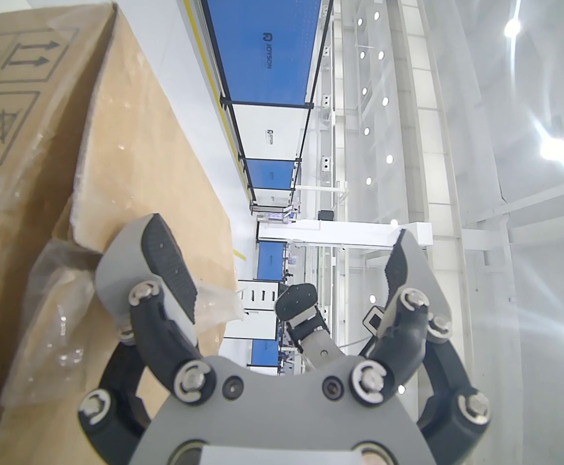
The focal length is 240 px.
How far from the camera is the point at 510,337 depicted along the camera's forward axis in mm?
3722

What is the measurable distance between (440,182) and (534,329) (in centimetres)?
319.8

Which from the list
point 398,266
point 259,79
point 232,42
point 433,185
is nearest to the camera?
point 398,266

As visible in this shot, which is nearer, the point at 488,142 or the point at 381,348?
the point at 381,348

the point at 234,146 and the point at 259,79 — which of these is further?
the point at 234,146

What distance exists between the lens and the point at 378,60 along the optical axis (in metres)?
6.295

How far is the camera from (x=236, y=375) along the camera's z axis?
6.4 cm

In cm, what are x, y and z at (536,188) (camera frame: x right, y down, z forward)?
(395.0, -67.3, 335.4)

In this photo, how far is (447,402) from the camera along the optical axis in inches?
2.55

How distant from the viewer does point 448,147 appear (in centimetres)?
509.2

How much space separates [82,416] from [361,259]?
23.367 ft

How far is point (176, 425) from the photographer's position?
0.054 m

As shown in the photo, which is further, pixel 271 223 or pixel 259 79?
pixel 271 223

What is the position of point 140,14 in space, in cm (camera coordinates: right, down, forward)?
(-77.8, -119.0, 116.1)

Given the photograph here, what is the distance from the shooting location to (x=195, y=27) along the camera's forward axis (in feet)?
5.986

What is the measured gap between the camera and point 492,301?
4192 millimetres

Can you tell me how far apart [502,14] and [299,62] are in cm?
431.2

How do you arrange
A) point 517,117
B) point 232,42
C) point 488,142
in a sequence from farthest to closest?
point 488,142
point 517,117
point 232,42

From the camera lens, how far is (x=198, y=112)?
2166mm

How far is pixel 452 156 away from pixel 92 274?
6.505 meters

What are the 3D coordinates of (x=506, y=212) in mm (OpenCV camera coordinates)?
(3936, -348, 3936)

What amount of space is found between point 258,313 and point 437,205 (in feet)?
14.913
